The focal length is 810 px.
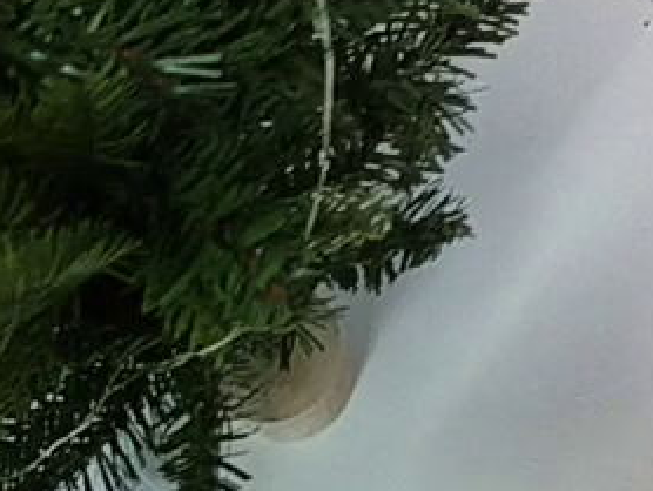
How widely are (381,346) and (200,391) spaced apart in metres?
0.270

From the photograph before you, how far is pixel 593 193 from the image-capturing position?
1.523 feet

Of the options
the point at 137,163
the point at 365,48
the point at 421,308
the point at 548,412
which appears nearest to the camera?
the point at 137,163

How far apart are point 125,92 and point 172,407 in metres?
0.079

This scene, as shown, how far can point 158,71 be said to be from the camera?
0.160m

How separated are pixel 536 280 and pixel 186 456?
12.01 inches

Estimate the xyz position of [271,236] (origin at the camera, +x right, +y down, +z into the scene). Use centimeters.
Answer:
(-1.0, -0.2, 14.2)

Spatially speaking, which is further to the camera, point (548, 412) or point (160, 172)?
point (548, 412)

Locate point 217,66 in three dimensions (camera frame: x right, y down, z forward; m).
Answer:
(-0.022, -0.037, 0.161)

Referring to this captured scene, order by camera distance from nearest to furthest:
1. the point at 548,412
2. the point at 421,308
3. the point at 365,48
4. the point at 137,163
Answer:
the point at 137,163
the point at 365,48
the point at 548,412
the point at 421,308

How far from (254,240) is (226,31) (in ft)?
0.151

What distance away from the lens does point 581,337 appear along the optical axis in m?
0.428

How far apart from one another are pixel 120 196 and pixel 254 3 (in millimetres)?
47

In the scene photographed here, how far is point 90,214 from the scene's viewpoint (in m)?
0.151

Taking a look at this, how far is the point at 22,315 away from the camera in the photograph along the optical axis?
14.4 centimetres

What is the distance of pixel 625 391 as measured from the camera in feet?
1.349

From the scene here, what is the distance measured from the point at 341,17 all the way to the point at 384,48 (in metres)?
0.026

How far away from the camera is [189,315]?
5.58 inches

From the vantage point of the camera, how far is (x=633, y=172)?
1.528 ft

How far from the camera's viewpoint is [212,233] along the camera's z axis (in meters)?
0.146

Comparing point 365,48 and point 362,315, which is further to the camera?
point 362,315

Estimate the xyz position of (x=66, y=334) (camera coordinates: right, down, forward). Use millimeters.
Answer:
(-53, 18, 158)

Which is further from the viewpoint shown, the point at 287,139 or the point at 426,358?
the point at 426,358
